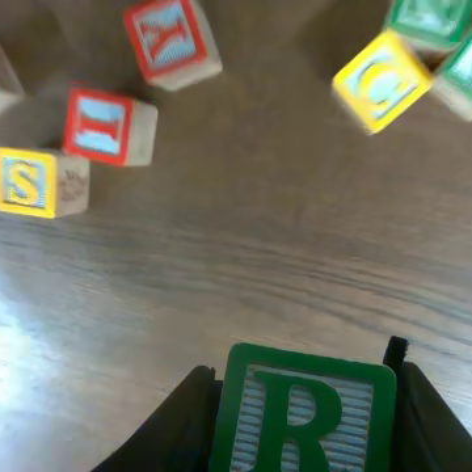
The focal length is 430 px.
Out of the yellow-faced cube at (384, 79) and the green-marked cube at (306, 412), the one further from the camera is the yellow-faced cube.
The real-world distance between the yellow-faced cube at (384, 79) and the green-marked cube at (306, 412) is approximately 0.15 m.
